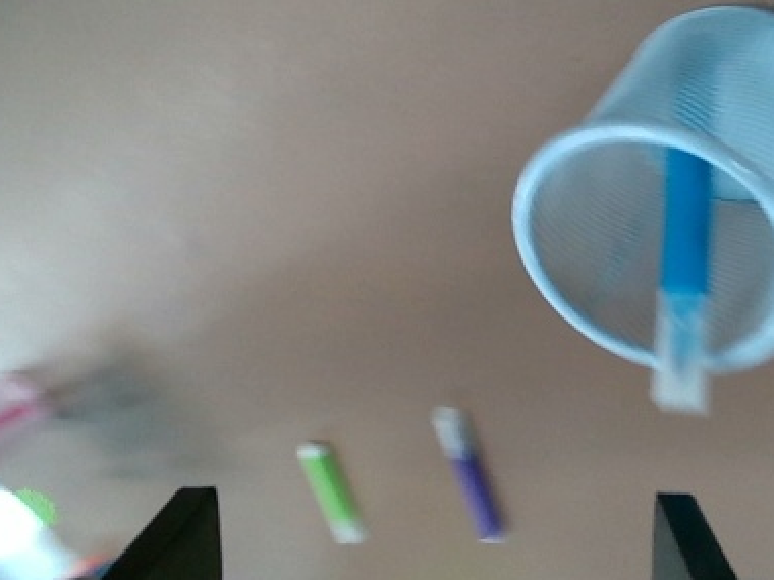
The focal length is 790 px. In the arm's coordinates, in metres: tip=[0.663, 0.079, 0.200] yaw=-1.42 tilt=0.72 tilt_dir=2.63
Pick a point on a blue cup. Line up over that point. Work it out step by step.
Blue cup: at (756, 125)
Spot straight below the gripper: (666, 169)
Offset right in the picture ~ 0.020 m
Offset up in the picture ~ -0.001 m
Picture right, in the arm's axes = (cos(yaw), sin(yaw)) = (cos(-1.42), sin(-1.42)) = (0.150, -0.989)
Picture up, in the arm's axes = (-sin(yaw), cos(yaw)) = (0.989, 0.150)
Move = offset right * picture right + offset up * picture up = 0.020 * (0.150, -0.989) + (-0.001) * (0.989, 0.150) = (0.002, -0.020) m
New position = tip + move = (0.663, 0.079) + (0.002, -0.020) = (0.665, 0.059) m
Length of the move = sqrt(0.002**2 + (-0.020)**2) = 0.02010 m
Lined up already (within 0.02 m)? 0.02010 >= 0.02, so no
